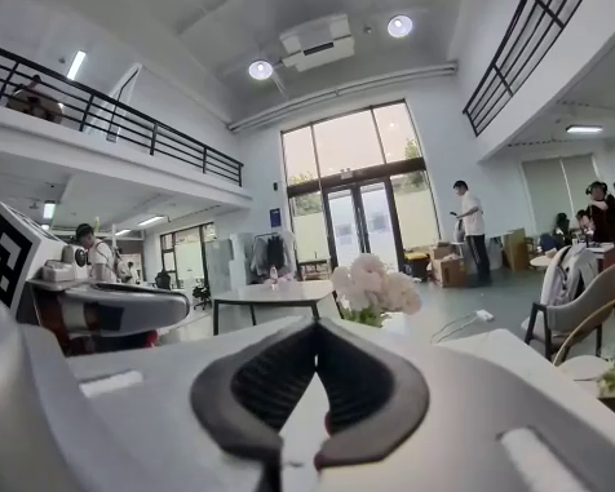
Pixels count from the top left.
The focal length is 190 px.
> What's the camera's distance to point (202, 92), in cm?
roughly 380.3 cm
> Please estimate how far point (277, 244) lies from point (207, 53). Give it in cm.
roughly 524.5 cm
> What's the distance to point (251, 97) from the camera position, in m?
roughly 4.910 m
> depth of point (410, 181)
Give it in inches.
roughly 164.7 in
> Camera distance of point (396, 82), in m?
roughly 3.596 m
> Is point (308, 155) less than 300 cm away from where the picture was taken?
no
